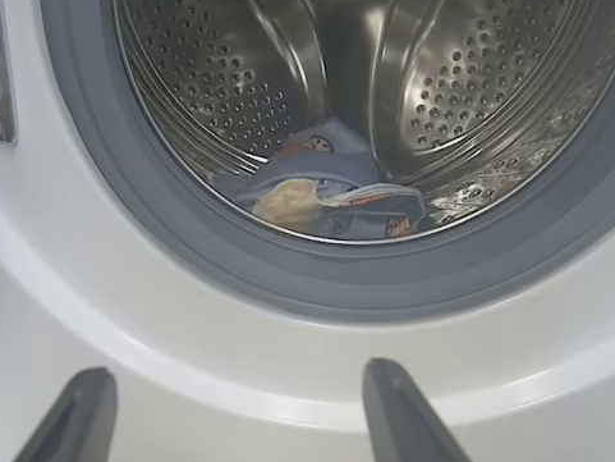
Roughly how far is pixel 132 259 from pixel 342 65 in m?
0.33

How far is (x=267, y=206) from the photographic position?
1.424 feet

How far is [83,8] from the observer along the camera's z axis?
274 mm

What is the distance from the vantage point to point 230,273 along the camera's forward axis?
0.35 metres

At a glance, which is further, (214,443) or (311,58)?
(311,58)

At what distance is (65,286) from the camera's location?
1.138 feet

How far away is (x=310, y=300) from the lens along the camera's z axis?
364 millimetres

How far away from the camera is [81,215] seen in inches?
12.88

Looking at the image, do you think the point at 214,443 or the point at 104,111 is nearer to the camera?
the point at 104,111

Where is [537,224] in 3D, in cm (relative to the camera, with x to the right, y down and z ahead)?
(12.5, -0.3, 35.2)

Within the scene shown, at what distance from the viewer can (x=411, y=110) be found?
1.978 ft

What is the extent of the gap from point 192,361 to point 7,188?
0.489ft

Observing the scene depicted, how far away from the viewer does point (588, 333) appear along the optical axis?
374 mm

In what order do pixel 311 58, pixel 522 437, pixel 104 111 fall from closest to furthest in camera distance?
pixel 104 111, pixel 522 437, pixel 311 58

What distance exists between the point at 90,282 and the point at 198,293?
0.205 feet

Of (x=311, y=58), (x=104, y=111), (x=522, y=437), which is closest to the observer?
(x=104, y=111)

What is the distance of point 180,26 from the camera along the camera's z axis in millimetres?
540

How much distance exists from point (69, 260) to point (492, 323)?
24.7 cm

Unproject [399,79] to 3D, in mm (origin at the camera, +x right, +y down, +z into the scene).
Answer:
(84, -138, 592)

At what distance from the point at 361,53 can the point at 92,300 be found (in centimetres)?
35.2

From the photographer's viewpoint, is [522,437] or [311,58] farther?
[311,58]

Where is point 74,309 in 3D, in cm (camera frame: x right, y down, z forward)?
(-13.4, 4.5, 35.0)

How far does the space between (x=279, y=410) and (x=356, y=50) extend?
34.3 cm
